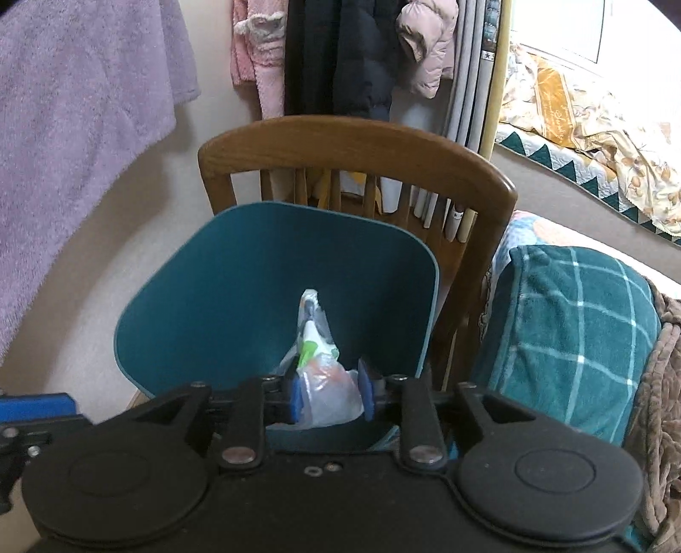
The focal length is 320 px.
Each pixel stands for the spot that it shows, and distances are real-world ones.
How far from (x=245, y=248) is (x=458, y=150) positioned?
0.262m

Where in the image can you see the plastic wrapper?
(326, 383)

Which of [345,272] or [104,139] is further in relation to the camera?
[104,139]

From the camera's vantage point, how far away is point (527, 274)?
44.7 cm

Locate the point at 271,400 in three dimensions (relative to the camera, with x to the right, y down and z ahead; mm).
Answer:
(-19, 32, 89)

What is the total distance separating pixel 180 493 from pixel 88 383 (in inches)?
33.66

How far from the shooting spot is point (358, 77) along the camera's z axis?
579 mm

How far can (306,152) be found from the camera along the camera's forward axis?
15.25 inches

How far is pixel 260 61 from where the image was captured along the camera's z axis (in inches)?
29.02

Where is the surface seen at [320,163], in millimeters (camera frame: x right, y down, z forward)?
(-23, -168, 395)

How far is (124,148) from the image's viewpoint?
420 millimetres

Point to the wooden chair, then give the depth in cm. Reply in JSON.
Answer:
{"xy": [358, 149], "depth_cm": 37.1}

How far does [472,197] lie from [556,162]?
3.361 feet

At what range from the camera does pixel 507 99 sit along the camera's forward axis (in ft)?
3.348

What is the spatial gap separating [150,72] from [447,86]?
35.77 inches

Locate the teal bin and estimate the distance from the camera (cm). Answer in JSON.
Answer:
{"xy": [179, 306], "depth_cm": 23.7}

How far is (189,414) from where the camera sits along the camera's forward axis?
71 millimetres

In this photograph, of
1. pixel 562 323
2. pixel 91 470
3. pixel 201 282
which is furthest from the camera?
pixel 562 323

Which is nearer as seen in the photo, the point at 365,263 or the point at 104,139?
the point at 365,263

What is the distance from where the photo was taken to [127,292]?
704mm
